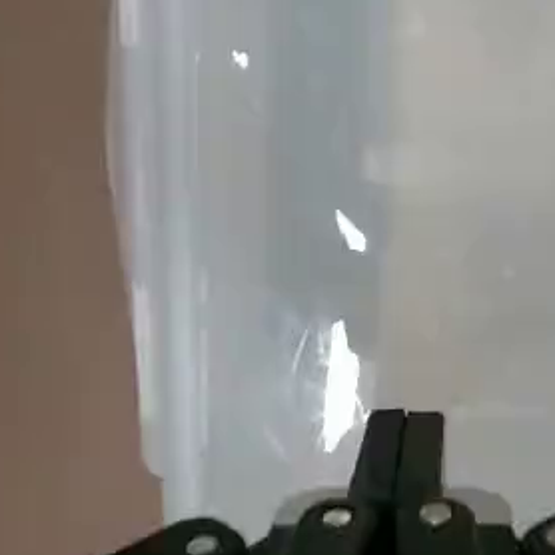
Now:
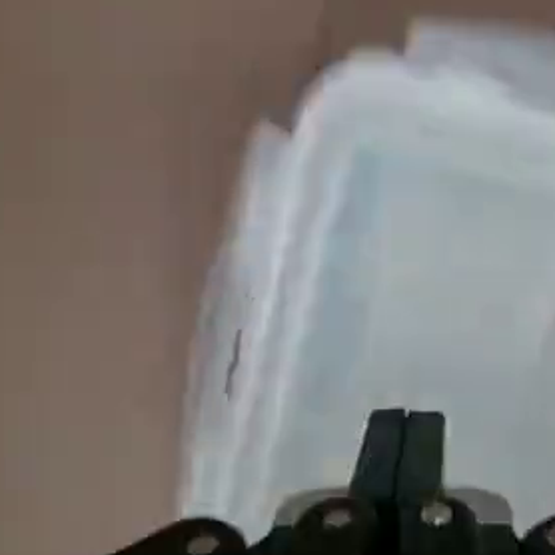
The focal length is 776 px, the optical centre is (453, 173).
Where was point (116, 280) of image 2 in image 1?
[84, 140]
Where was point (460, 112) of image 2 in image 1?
out of view
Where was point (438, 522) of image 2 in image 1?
on the gripper
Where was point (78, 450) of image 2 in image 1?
[91, 363]
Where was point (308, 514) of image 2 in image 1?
on the gripper
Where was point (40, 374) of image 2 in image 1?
[25, 273]
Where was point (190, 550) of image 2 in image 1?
on the gripper
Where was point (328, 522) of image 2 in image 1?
on the gripper
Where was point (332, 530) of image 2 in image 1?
on the gripper
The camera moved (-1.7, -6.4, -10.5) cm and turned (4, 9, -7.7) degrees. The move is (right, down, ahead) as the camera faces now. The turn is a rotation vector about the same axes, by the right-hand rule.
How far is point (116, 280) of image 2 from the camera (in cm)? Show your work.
Same point in image 1: (84, 140)
Lens distortion: small
Corrected for the turn = (84, 140) rotated by (-4, -9, 7.7) degrees = (-72, 131)
Parallax in x = -72 - 116 = -188 px
Pixels from centre = -72 - 453 = -525 px
Depth = (focal length * move right - pixels from centre * move ahead) / parallax = (776 * (-1.7) - (-525) * (-10.5)) / (-188) = (-1319.2 - 5512.5) / (-188) = -6831.7 / (-188) = 36.3 cm
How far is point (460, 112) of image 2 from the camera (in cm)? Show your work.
Same point in image 1: out of view, so can't triangulate
Depth by eye: about 24.3 cm
